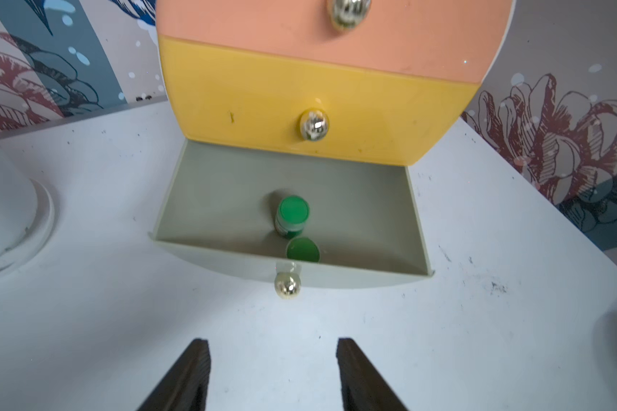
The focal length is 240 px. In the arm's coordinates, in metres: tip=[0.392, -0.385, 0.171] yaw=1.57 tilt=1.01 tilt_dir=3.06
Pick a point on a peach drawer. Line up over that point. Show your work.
Peach drawer: pixel (271, 33)
Spot straight below the gripper: (254, 357)
Gap right in the image ≈ -0.006 m, after correcting for the viewing angle (in raw pixels, the point is right of the landing spot)
Gap up in the image ≈ 0.152 m
Image right, in the arm's axes = (cos(yaw), sin(yaw)) = (cos(1.57), sin(1.57)) = (0.001, 1.000)
Image up, in the arm's axes = (-sin(yaw), cos(yaw)) = (-1.000, 0.001)
Move = gap right × image right + gap up × image up = -0.006 × (0.001, 1.000) + 0.152 × (-1.000, 0.001) = (-0.152, -0.006) m
Goal = tip + move = (0.392, -0.385) + (-0.152, -0.006) = (0.240, -0.391) m
Distance to move = √((-0.152)² + (-0.006)²) = 0.152 m
Lined up already (within 0.02 m)? 0.152 ≥ 0.02, so no
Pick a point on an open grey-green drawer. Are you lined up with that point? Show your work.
Open grey-green drawer: pixel (416, 224)
Spot straight below the gripper: (254, 357)
Gap right in the image ≈ 0.129 m
Gap up in the image ≈ 0.090 m
Image right, in the arm's axes = (cos(yaw), sin(yaw)) = (cos(1.57), sin(1.57)) = (0.001, 1.000)
Image up, in the arm's axes = (-sin(yaw), cos(yaw)) = (-1.000, 0.001)
Move = gap right × image right + gap up × image up = 0.129 × (0.001, 1.000) + 0.090 × (-1.000, 0.001) = (-0.090, 0.129) m
Goal = tip + move = (0.392, -0.385) + (-0.090, 0.129) = (0.302, -0.256) m
Distance to move = √((-0.090)² + 0.129²) = 0.157 m
Lined up (within 0.02 m)? 0.157 ≥ 0.02, so no
